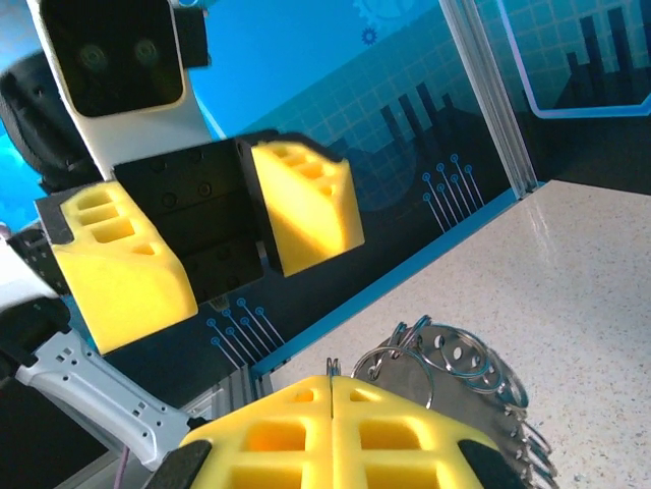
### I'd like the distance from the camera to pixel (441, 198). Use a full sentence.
Along the camera's viewing axis, pixel (441, 198) is 86.7 cm out.

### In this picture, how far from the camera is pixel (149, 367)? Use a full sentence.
Looking through the camera, pixel (149, 367) is about 80.0 cm away.

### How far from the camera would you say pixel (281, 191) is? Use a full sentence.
Pixel (281, 191) appears at a camera distance of 15.2 cm.

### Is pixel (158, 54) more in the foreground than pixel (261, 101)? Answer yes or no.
Yes.

